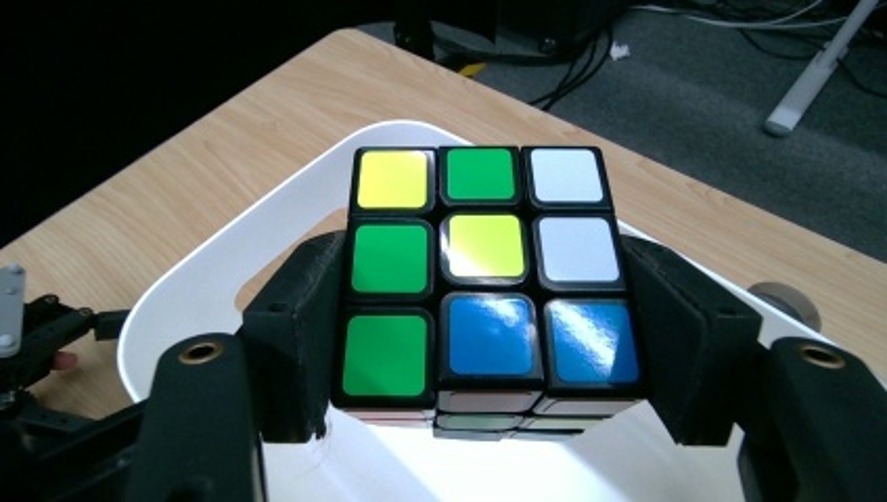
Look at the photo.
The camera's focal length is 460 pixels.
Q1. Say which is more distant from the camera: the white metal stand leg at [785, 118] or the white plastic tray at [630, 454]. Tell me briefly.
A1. The farther one is the white metal stand leg.

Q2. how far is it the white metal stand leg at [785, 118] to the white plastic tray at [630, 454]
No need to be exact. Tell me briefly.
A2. They're about 1371 mm apart.

